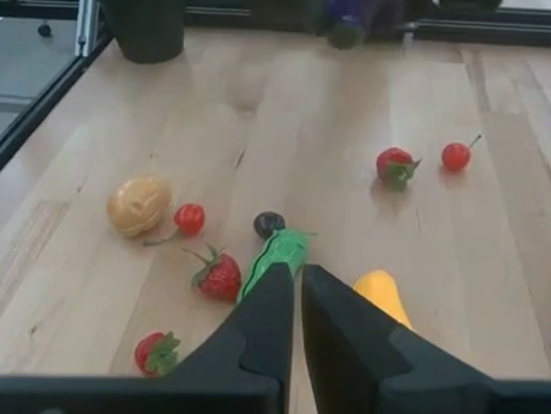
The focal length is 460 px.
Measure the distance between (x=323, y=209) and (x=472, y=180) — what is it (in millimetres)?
145

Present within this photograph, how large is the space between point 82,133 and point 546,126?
0.49m

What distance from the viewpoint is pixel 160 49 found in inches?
22.92

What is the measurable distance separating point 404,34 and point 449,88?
5.20 inches

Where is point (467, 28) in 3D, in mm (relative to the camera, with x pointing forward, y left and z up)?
(629, -256, 238)

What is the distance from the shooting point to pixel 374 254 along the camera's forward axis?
1.201 feet

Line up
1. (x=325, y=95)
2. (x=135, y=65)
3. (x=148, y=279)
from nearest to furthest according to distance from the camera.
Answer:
(x=148, y=279), (x=325, y=95), (x=135, y=65)

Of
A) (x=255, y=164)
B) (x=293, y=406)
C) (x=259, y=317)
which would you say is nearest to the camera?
(x=259, y=317)

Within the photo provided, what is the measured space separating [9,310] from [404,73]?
496mm

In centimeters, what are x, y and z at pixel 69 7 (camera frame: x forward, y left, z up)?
(68.0, 31.3, 30.2)

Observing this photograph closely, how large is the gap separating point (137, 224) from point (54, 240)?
0.253 feet

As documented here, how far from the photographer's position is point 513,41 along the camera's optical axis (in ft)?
2.06

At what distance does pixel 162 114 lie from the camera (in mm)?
507

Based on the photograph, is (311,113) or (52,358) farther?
(311,113)

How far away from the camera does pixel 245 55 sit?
608mm

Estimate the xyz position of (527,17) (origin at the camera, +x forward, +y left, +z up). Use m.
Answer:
(0.651, -0.347, 0.261)

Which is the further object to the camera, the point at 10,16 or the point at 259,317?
the point at 10,16

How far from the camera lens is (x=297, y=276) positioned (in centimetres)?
33.6

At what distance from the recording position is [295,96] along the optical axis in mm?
535

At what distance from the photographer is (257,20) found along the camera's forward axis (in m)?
0.66

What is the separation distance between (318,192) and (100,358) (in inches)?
8.99

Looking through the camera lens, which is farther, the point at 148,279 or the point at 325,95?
the point at 325,95

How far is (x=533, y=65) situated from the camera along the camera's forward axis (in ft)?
1.94
